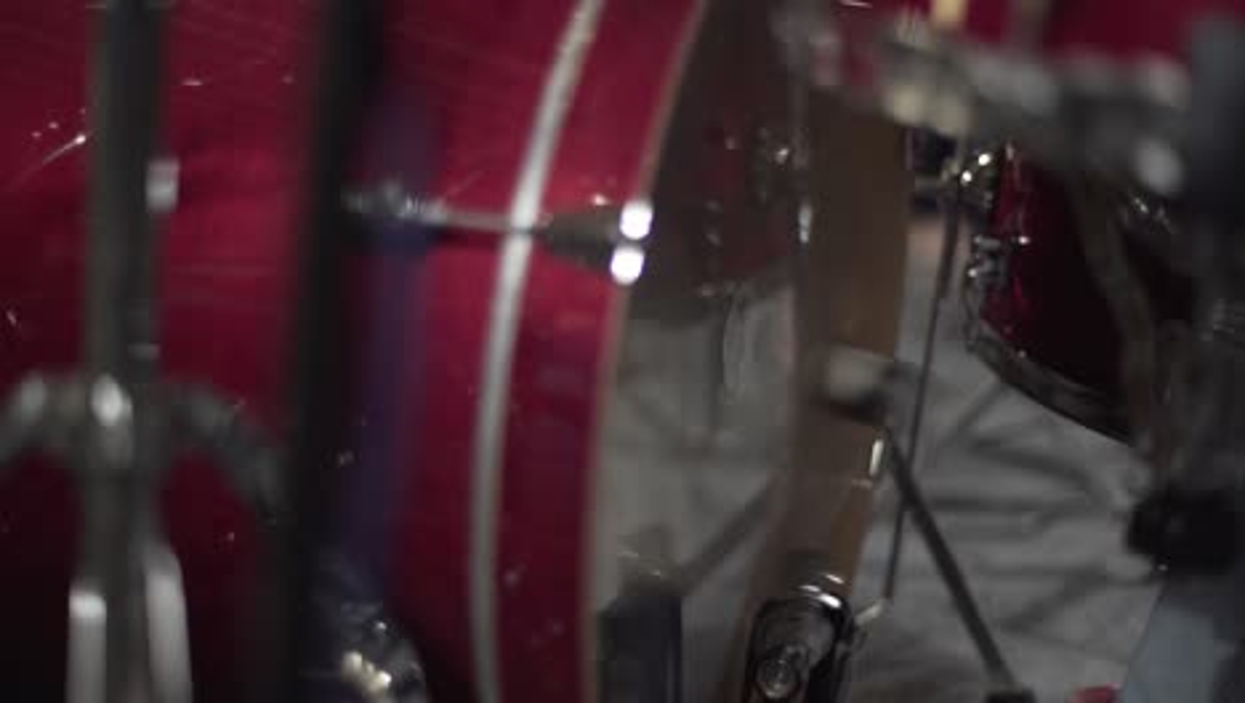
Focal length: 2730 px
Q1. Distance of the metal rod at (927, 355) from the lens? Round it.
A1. 178 cm

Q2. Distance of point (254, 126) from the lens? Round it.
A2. 148 cm

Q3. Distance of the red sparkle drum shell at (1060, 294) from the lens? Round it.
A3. 185 cm

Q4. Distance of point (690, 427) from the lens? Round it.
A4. 156 cm

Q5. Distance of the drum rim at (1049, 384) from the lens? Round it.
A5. 189 cm

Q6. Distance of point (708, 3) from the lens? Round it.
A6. 146 cm

